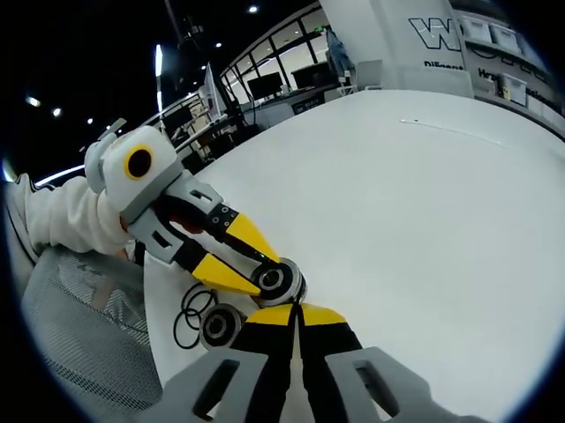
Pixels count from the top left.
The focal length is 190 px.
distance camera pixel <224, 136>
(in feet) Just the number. 9.7
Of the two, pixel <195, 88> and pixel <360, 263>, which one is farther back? pixel <195, 88>
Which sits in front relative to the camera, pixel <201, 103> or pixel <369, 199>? pixel <369, 199>
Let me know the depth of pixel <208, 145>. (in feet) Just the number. 9.9
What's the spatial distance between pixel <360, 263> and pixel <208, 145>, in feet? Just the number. 11.6
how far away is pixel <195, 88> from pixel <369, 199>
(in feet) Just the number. 17.3
